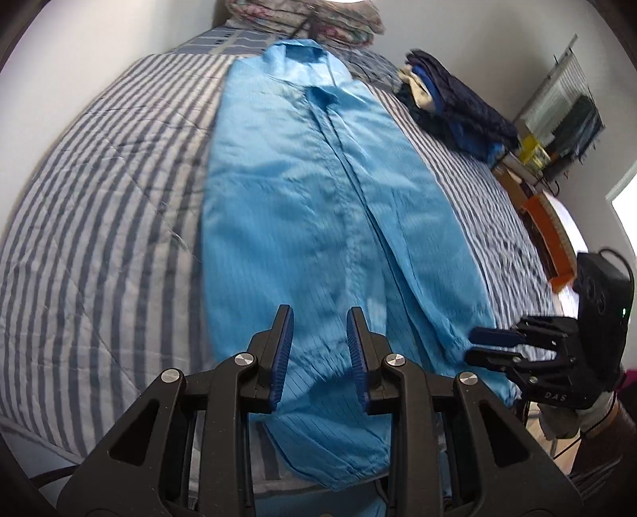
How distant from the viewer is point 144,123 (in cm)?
23.6

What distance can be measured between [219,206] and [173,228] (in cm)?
4.6

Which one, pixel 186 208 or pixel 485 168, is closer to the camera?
pixel 186 208

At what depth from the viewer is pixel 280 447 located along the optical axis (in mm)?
125

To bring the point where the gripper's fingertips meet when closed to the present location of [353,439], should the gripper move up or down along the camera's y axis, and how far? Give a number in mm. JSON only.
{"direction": "down", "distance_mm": 94}

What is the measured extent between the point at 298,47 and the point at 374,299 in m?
0.647

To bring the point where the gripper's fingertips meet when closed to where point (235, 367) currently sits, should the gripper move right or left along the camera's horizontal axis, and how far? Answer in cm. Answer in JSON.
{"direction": "left", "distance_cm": 2.7}

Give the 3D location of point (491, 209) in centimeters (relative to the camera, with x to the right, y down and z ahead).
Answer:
(36.6, -9.1, 42.5)

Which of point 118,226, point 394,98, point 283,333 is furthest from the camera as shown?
point 394,98

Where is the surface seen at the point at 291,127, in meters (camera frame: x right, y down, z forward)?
(-0.037, -0.169, 0.302)

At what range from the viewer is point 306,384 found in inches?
5.71

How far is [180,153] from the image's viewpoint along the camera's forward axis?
0.231 metres

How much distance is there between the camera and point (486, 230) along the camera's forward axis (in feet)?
1.242

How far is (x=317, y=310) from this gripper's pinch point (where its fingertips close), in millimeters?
59

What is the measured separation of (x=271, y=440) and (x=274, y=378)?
0.105m

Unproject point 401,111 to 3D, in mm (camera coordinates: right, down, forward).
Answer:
(213, -365, 537)

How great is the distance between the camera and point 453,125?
18.31 inches

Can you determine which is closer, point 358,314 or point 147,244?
point 358,314

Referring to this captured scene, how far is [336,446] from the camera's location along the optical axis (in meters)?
0.128

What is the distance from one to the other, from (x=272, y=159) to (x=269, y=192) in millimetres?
52

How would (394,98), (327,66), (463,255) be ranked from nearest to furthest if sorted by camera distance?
(463,255) → (327,66) → (394,98)

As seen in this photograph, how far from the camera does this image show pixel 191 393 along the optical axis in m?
0.061

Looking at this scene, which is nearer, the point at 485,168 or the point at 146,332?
the point at 146,332

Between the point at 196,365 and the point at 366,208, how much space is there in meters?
0.214

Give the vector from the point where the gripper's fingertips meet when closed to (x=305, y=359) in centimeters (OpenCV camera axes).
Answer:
(-0.9, 4.1, 3.2)

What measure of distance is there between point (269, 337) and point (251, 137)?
248mm

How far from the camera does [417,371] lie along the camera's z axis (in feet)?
0.227
